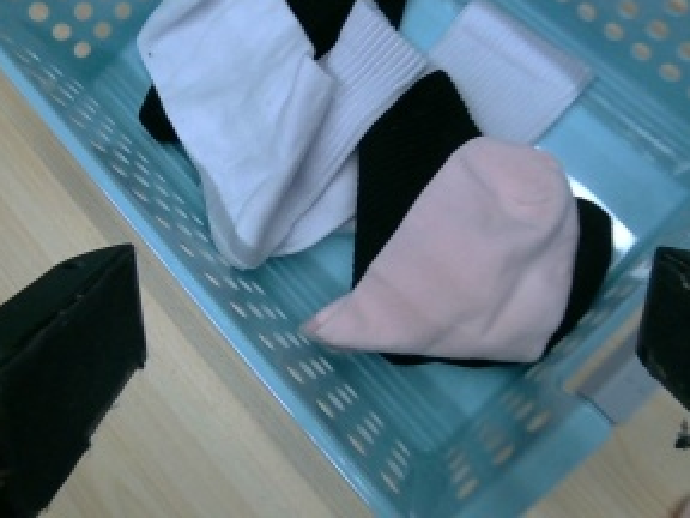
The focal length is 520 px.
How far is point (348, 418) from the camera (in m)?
0.18
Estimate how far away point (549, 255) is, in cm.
21.0
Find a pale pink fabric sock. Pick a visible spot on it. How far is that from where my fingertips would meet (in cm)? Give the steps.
Where the fingertips would meet: at (385, 260), depth ≈ 11.2 cm
Pale pink fabric sock: at (463, 288), depth ≈ 19.9 cm
Ahead = object depth - fingertip depth = 19.9 - 11.2 = 8.7 cm
Right of the fingertips ≈ 3.7 cm
Down from the fingertips ≈ 1.6 cm
Total distance = sqrt(ahead^2 + right^2 + down^2) = sqrt(8.7^2 + 3.7^2 + 1.6^2) = 9.6 cm
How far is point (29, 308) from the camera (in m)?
0.07
